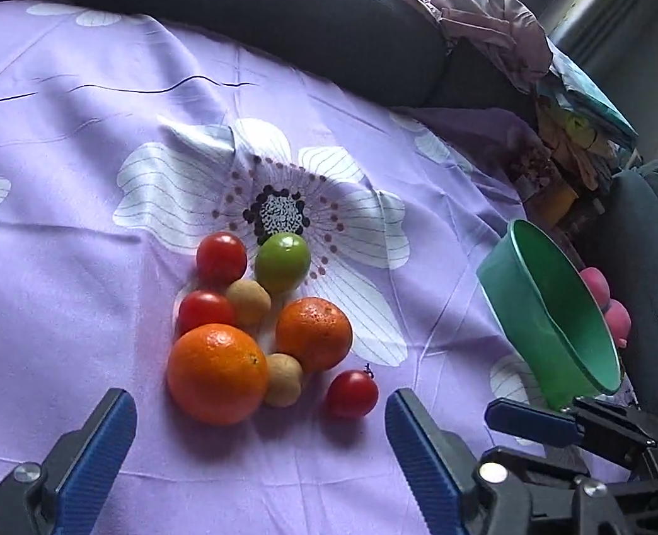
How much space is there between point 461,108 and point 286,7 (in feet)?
1.218

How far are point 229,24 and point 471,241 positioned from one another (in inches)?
18.11

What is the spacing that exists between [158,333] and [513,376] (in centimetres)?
26.0

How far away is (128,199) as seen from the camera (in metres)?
0.189

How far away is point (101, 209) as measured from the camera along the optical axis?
0.586ft

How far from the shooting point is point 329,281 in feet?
0.895

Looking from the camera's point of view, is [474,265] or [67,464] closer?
[67,464]

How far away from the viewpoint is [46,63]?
0.250 meters

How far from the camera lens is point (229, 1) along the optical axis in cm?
47.0

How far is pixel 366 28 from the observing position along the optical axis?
561mm

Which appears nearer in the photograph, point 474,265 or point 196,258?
point 196,258

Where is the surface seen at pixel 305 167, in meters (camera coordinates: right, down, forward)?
(-0.017, -0.078, 0.296)

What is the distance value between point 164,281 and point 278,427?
3.66 inches

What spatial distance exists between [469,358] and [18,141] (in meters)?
0.361

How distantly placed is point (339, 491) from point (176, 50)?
0.430 meters

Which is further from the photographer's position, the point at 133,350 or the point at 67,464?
the point at 133,350

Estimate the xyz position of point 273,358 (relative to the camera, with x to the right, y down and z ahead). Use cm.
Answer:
(-2.7, 4.5, 18.6)

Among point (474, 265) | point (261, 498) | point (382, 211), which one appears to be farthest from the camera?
point (474, 265)

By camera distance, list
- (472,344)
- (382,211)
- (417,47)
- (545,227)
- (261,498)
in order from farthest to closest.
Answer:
(545,227) > (417,47) > (382,211) > (472,344) > (261,498)

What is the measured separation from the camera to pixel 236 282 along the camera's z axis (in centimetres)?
20.6

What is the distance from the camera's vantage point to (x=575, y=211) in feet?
2.629

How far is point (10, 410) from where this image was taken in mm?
102

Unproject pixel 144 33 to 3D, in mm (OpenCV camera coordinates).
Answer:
(-210, -292, 369)
